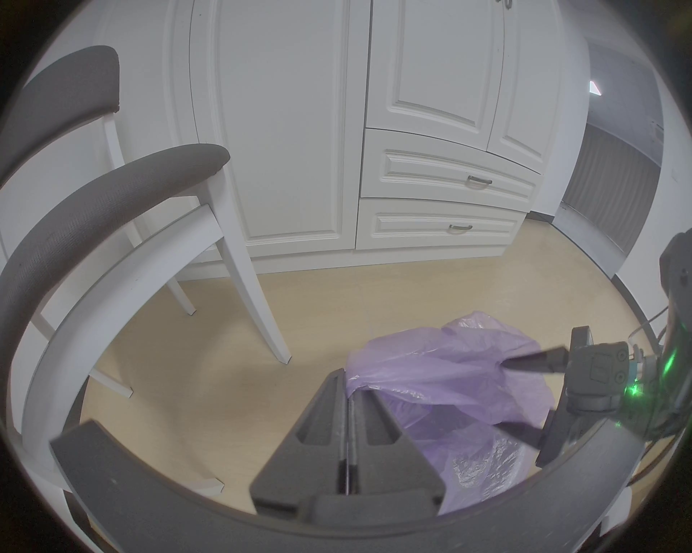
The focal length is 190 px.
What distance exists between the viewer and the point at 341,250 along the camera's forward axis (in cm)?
62.5

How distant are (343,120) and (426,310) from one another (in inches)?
22.23

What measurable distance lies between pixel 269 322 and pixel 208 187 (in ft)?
0.76

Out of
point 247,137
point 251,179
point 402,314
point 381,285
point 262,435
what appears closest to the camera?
point 262,435

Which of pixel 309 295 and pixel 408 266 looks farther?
pixel 408 266

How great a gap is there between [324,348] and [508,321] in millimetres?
619

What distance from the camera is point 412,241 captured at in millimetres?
632

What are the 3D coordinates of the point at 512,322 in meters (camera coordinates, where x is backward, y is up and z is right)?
(-0.505, -0.157, 0.578)

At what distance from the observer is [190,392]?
0.32 meters

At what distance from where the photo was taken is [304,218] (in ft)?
1.69

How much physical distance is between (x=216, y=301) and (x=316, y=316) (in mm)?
341

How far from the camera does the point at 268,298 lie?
56.5 centimetres

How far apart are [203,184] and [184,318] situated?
21.95 inches

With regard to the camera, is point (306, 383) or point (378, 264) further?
point (378, 264)

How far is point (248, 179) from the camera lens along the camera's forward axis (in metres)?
0.41

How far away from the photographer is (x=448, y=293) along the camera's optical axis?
0.60 metres

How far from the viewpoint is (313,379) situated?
1.279ft

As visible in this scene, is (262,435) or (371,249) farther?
(371,249)

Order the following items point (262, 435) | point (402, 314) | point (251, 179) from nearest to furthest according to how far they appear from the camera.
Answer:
point (262, 435) < point (251, 179) < point (402, 314)

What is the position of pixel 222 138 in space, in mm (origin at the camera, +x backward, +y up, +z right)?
(-321, 324, -290)

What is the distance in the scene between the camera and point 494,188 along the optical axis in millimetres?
511

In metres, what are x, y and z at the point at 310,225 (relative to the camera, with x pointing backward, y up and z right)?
(-0.534, 0.151, -0.105)

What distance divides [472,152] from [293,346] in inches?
29.42
